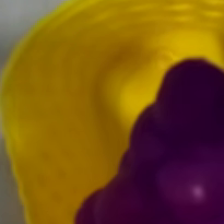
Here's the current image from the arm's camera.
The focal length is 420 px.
Which object, the spot at pixel (20, 139) or the spot at pixel (57, 83), has more distance to the camera?
[A] the spot at pixel (20, 139)
[B] the spot at pixel (57, 83)
[B] the spot at pixel (57, 83)
Checking: how far is the spot at pixel (9, 172) from my camera right now?
[A] 146 cm
[B] 74 cm
[C] 38 cm
[D] 19 cm
[C] 38 cm
How far from the camera would you say the yellow basket seen at (51, 83) is?
[A] 29 cm
[B] 119 cm
[C] 59 cm
[A] 29 cm
What distance separates the spot at pixel (167, 22) from the camera?
[A] 6 cm
[B] 14 cm
[C] 31 cm
[D] 68 cm
[C] 31 cm
